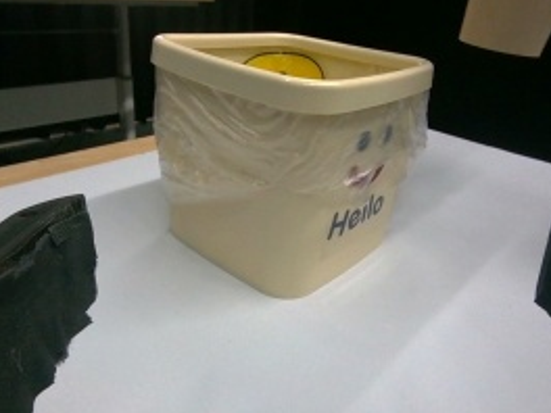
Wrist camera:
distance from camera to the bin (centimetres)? approx. 24.6 cm
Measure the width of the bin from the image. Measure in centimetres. approx. 18.2 cm
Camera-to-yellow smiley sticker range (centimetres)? approx. 40.2 cm
